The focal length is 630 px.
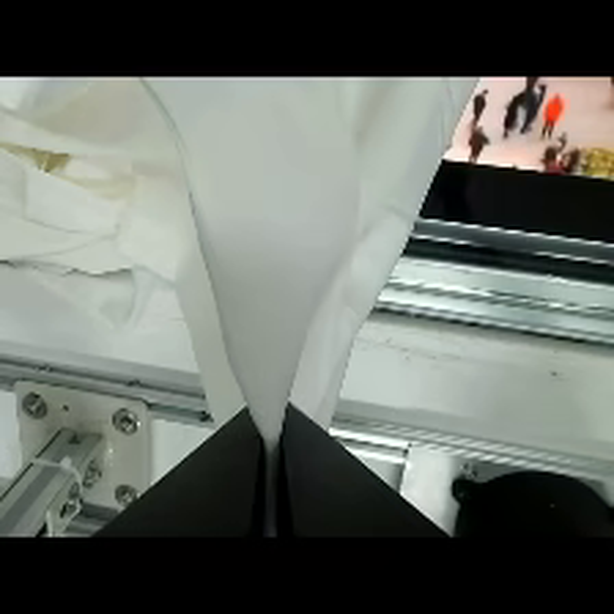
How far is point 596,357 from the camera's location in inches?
15.24

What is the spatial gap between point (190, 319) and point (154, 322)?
29 millimetres

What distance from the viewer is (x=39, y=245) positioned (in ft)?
1.360

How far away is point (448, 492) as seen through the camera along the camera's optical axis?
1.448 feet

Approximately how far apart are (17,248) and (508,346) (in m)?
0.324

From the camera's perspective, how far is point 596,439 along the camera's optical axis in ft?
1.341

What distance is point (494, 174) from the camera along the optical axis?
14.02 inches

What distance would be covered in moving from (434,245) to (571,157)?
8.5 cm

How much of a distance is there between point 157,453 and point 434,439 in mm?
203

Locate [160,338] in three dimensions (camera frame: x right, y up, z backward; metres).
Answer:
(-0.075, 0.002, -0.444)

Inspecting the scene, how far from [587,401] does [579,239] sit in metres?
0.106

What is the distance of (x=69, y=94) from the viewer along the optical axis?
0.345m

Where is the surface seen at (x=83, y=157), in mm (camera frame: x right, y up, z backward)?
(-109, 110, -377)

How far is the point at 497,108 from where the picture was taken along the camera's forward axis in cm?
33.8

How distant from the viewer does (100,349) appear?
459 millimetres

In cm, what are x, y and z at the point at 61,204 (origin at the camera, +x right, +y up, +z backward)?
(-12.9, 8.6, -39.7)

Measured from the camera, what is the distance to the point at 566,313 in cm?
38.1

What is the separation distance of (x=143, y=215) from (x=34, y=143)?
0.241 ft
